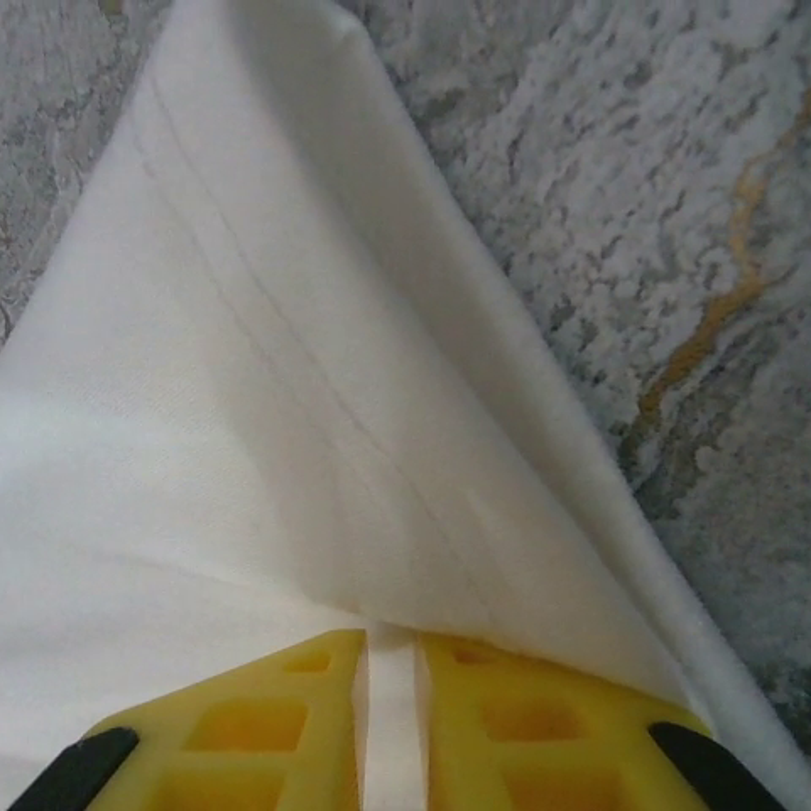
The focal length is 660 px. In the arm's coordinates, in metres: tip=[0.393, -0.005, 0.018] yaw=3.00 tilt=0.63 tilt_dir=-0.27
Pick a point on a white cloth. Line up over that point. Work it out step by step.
White cloth: pixel (234, 440)
Spot straight below the gripper: (407, 643)
Gap right in the image ≈ -0.030 m
Gap up in the image ≈ 0.026 m
Image right, in the arm's axes = (cos(yaw), sin(yaw)) = (cos(3.00), sin(3.00)) = (-0.990, 0.141)
Image up, in the arm's axes = (-sin(yaw), cos(yaw)) = (-0.141, -0.990)
Move = gap right × image right + gap up × image up = -0.030 × (-0.990, 0.141) + 0.026 × (-0.141, -0.990) = (0.026, -0.030) m
New position = tip + move = (0.393, -0.005) + (0.026, -0.030) = (0.419, -0.035) m
Distance to move = √(0.026² + (-0.030)²) = 0.040 m
Already lined up (within 0.02 m)? 0.040 ≥ 0.02, so no
